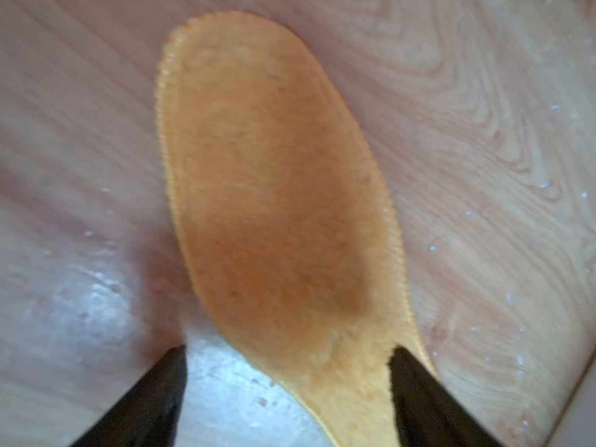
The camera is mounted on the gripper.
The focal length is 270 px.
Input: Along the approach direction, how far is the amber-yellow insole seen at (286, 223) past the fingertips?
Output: 0.023 metres
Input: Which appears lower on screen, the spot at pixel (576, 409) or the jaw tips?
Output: the spot at pixel (576, 409)
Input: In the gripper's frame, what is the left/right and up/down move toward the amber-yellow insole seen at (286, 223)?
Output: right by 0.001 metres, then up by 0.039 metres
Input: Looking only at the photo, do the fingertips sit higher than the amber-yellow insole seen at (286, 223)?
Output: no
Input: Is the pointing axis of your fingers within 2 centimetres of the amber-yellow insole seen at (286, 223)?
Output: no
